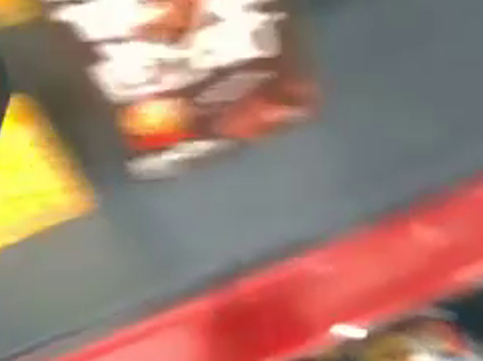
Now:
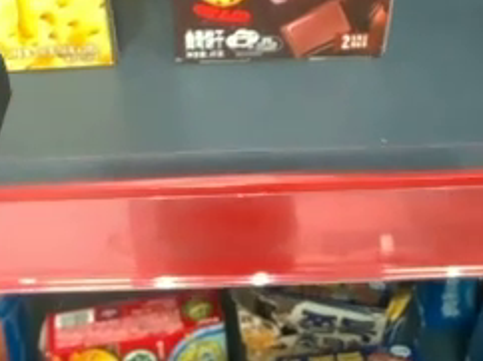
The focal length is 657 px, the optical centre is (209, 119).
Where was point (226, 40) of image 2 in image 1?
[176, 154]
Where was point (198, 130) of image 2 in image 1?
[182, 249]
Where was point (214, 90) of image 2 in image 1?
[183, 202]
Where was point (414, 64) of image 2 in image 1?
[342, 110]
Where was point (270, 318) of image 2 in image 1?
hidden
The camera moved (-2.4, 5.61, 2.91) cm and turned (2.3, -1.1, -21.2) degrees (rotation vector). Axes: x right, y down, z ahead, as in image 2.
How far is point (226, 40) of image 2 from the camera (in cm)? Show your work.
Same point in image 1: (176, 154)
Lens distortion: small
With the camera's turn undone = (176, 154) rotated by (-2.3, 1.1, 21.2) degrees = (173, 168)
Parallax in y = 168 - 40 = 128 px
Pixels from centre = 168 - 119 = 49 px
Depth = (focal length * move down - pixels from centre * move ahead) / parallax = (657 * 5.61 - 49 * 2.91) / 128 = (3685.77 - 142.59) / 128 = 3543.18 / 128 = 27.7 cm
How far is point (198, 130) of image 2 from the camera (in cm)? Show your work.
Same point in image 1: (182, 249)
Lens distortion: small
With the camera's turn undone = (182, 249) rotated by (-2.3, 1.1, 21.2) degrees = (144, 259)
Parallax in y = 259 - 130 = 129 px
Pixels from centre = 259 - 119 = 140 px
Depth = (focal length * move down - pixels from centre * move ahead) / parallax = (657 * 5.61 - 140 * 2.91) / 129 = (3685.77 - 407.4) / 129 = 3278.37 / 129 = 25.4 cm
